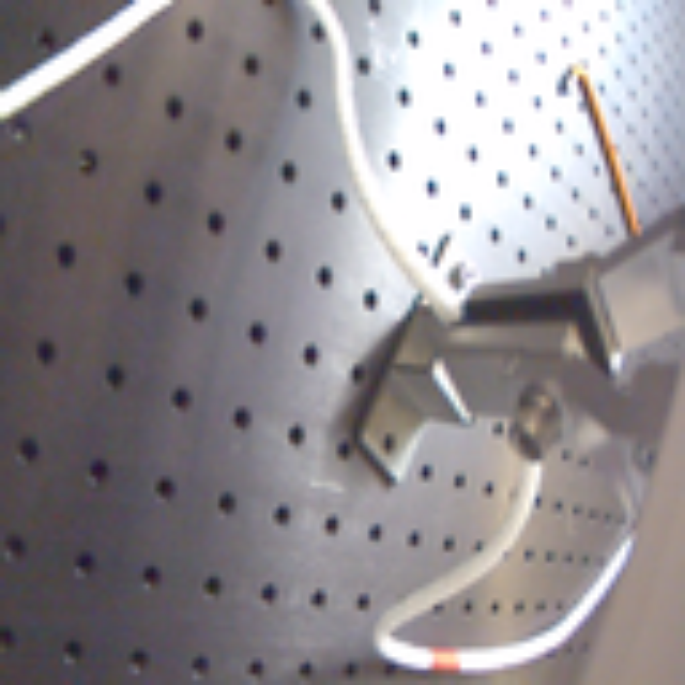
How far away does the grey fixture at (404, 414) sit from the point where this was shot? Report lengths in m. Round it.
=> 0.25 metres
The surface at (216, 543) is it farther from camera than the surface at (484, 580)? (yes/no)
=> no
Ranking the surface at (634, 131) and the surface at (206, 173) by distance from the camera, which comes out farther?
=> the surface at (634, 131)
